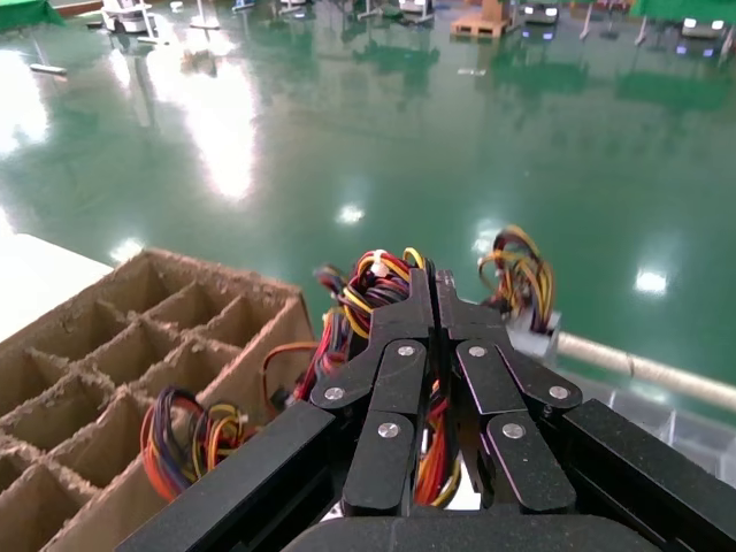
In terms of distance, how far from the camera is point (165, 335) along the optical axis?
0.625 meters

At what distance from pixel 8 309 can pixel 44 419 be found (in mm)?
655

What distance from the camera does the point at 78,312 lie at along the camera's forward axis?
0.653 metres

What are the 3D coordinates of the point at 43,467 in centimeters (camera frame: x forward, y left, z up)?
(47.0, 29.5, -17.5)

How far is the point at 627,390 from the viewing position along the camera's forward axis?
685 mm

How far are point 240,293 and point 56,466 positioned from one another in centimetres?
27.9

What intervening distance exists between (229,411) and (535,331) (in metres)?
0.366

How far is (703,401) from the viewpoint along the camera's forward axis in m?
0.643

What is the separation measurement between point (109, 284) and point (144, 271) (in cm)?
5.1

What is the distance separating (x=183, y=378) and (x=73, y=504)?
15.8 cm

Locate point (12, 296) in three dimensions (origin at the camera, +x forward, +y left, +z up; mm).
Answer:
(1096, 750, -43)

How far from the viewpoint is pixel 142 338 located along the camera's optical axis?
636mm

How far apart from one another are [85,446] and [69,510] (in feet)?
0.189

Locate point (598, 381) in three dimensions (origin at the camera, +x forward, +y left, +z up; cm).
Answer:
(69.8, -33.1, -15.1)

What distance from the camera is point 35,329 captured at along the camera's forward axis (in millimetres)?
613

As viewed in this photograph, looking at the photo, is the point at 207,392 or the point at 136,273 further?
the point at 136,273

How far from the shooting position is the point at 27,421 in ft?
1.728

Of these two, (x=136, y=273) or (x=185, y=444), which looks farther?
(x=136, y=273)

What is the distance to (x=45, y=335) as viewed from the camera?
0.621 m

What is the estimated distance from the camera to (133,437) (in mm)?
540
